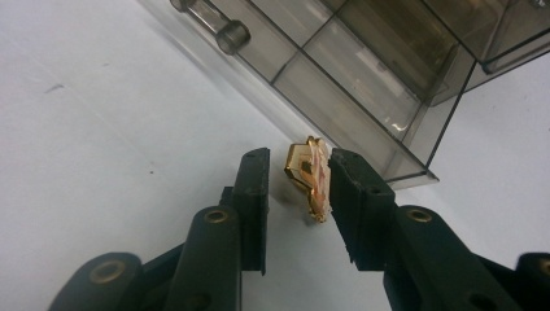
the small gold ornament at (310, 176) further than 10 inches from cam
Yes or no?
No
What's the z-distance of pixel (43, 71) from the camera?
It's about 3.9 inches away.
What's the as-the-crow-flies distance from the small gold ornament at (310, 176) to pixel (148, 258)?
It's about 2.7 inches.
